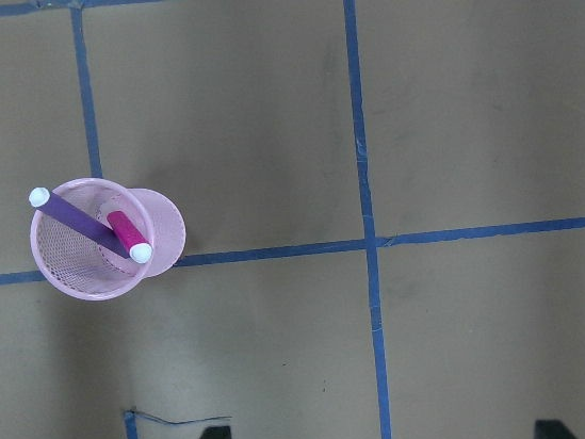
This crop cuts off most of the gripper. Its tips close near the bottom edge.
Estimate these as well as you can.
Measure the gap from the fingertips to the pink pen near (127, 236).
11.0 inches.
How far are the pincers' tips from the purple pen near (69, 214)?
10.9 inches.
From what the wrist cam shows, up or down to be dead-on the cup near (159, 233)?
Up.
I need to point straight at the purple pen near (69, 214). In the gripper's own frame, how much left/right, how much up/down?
7.8 inches left, then 2.6 inches up.
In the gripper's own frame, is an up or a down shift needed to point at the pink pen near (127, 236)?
Up.
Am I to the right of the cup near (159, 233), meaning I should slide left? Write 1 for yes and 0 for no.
1
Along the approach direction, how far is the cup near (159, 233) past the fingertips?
9.7 inches.
